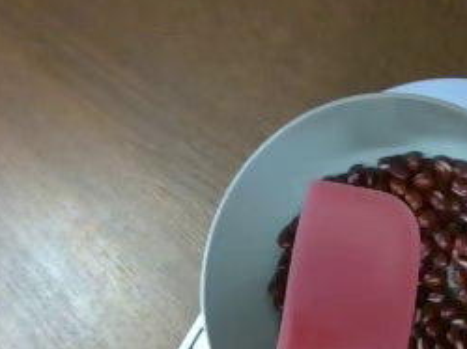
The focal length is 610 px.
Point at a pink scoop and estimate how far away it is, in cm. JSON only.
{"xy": [355, 249], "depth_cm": 12.3}
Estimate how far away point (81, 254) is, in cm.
36.9
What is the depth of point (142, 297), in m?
0.341
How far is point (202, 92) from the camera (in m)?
0.327
